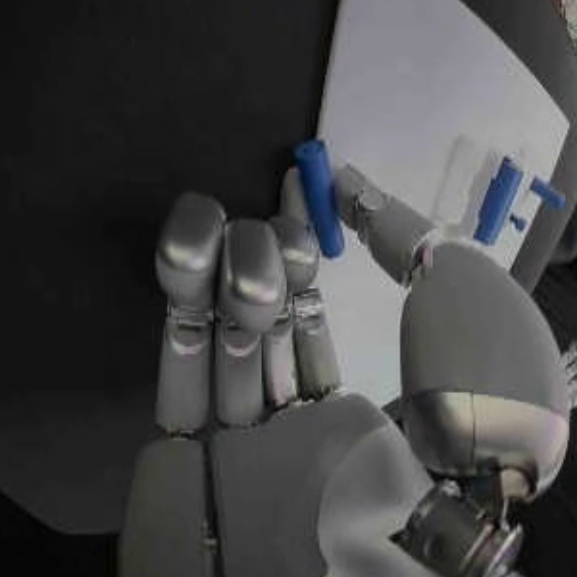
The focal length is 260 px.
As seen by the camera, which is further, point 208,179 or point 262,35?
point 208,179

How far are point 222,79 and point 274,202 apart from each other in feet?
0.178

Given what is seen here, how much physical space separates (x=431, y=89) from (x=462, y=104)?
0.034 metres

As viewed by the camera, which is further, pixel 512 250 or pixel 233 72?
pixel 512 250

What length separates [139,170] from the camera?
9.9 cm

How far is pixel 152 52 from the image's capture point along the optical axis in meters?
0.076

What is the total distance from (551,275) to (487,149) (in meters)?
2.772

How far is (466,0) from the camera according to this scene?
0.087 metres

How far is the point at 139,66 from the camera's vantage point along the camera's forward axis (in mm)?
77

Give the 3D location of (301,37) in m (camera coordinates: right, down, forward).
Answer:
(0.001, -0.084, 0.088)

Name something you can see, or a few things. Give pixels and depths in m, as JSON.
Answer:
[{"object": "blue peg", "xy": [320, 199], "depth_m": 0.114}]

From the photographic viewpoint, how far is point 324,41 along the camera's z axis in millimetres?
91

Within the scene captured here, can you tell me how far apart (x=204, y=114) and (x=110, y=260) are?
0.074m

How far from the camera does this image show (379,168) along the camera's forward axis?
0.133 meters

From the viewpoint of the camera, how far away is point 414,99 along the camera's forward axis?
11.4 centimetres

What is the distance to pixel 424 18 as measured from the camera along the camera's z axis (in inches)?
3.50

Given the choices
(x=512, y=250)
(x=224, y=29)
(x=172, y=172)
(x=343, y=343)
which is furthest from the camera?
(x=512, y=250)

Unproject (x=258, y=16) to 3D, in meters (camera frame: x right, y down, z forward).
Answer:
(-0.016, -0.085, 0.079)
